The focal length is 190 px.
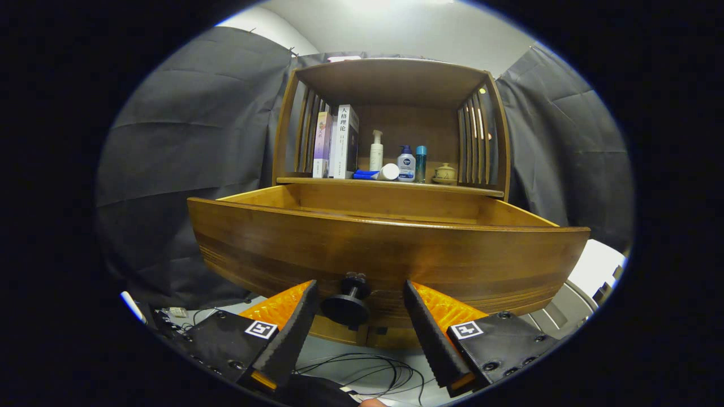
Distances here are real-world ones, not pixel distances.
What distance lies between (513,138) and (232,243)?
141.2cm

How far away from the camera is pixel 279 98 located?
0.845 meters

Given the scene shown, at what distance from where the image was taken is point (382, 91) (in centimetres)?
51.4

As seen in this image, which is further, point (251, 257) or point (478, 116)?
point (478, 116)

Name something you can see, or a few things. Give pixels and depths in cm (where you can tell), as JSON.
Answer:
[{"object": "cabinet", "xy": [390, 78], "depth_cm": 42.2}, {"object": "black drawer knob", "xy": [347, 304]}]

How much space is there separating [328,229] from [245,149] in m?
0.959

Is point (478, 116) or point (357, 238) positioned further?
point (478, 116)

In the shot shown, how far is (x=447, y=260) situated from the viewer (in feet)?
0.423

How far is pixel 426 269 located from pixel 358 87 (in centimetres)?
64.6

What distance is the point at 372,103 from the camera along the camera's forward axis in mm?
624

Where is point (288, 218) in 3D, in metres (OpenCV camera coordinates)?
(-0.064, 0.007, 0.141)

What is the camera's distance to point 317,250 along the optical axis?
145 mm

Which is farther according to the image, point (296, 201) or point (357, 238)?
point (296, 201)

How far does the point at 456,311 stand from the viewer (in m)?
0.088

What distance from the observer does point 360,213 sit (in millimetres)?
463

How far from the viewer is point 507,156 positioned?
0.302m

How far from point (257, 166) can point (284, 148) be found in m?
0.573

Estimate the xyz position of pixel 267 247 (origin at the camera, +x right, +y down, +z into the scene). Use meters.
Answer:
(-0.095, 0.040, 0.156)
